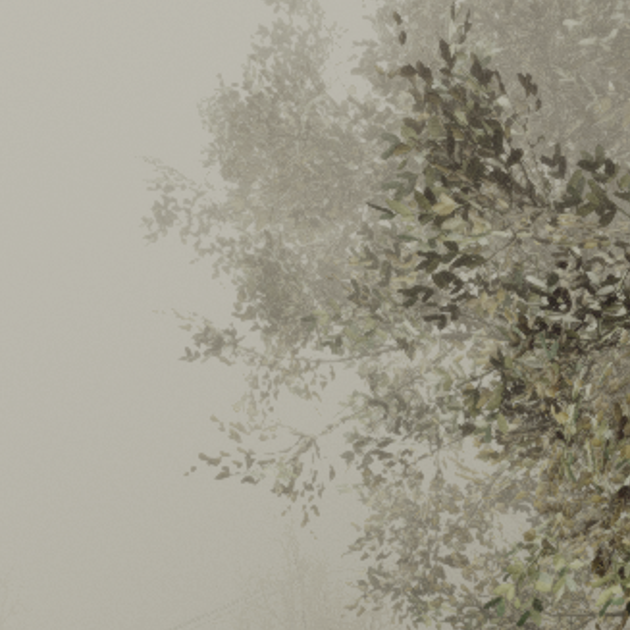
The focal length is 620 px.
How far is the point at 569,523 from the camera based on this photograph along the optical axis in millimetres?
4633

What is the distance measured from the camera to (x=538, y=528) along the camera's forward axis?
5.62 m

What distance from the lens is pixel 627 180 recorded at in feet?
12.7

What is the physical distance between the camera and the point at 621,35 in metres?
7.30

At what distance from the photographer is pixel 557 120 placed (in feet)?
27.7

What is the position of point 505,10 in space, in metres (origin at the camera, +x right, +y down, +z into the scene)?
(2.24, -3.48, 6.95)

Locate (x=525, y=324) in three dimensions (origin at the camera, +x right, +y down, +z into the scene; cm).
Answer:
(129, 6, 354)

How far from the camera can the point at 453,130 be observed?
3779mm

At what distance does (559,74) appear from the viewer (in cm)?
749

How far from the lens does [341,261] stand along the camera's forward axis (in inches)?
399

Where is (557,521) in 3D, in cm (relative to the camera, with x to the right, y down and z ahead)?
(185, 156, 431)

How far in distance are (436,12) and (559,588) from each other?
26.2 feet

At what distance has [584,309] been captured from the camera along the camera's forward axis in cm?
376
